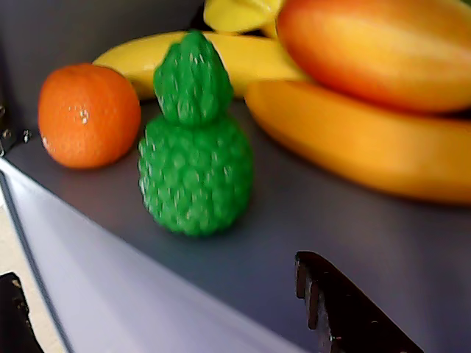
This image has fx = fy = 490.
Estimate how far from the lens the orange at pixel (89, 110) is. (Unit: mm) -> about 213 millimeters
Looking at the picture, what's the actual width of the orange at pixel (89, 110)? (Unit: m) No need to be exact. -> about 0.05 meters
